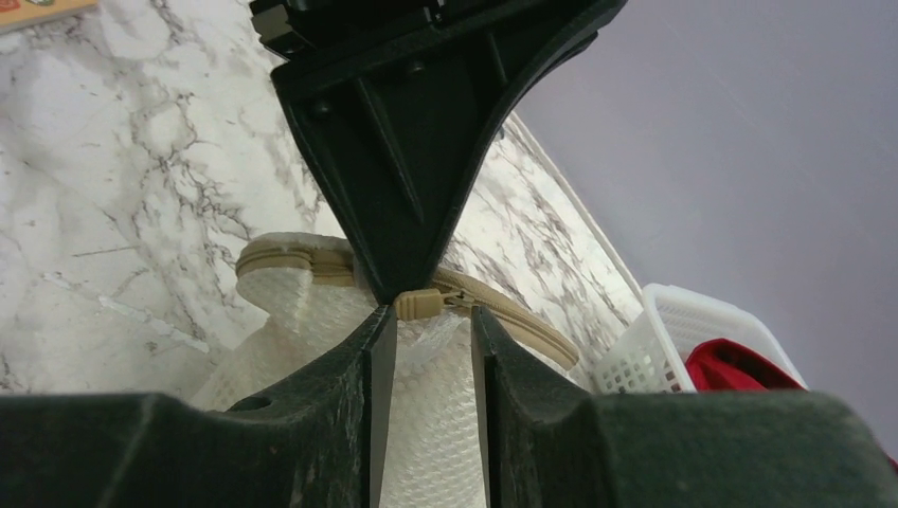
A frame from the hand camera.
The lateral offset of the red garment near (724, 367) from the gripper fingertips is 242 millimetres right.
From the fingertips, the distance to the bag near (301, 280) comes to 51 millimetres.
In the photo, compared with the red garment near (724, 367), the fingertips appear higher.
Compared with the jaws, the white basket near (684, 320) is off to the right.
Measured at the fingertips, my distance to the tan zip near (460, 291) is 16 millimetres.
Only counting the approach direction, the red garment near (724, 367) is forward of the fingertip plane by 93 millimetres.
